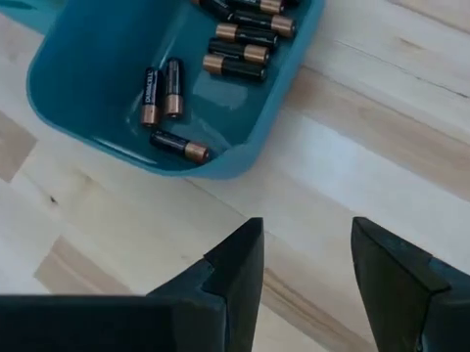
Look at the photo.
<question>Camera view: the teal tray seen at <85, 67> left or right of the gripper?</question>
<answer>Left, I think.</answer>
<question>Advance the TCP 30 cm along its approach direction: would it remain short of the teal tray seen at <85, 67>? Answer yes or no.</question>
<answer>no</answer>
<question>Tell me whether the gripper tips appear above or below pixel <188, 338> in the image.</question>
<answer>In the image, the gripper tips are above pixel <188, 338>.</answer>
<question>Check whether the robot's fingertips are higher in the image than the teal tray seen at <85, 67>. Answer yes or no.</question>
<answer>No.</answer>
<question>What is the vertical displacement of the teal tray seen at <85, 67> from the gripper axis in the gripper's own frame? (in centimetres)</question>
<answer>Offset is 5.2 cm up.</answer>
